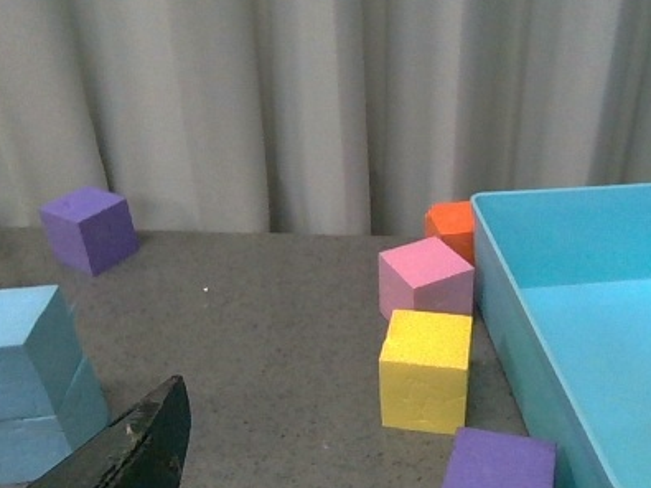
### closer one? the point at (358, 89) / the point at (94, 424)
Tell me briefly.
The point at (94, 424), it seems.

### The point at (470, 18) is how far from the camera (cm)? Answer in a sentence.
I'd say 60.8 centimeters.

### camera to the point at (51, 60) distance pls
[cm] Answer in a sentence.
Its depth is about 65.4 centimeters.

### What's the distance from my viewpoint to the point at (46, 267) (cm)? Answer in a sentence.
It's roughly 69.6 centimeters from the lens.

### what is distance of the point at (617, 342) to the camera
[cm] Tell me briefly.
Depth: 52.8 centimeters.

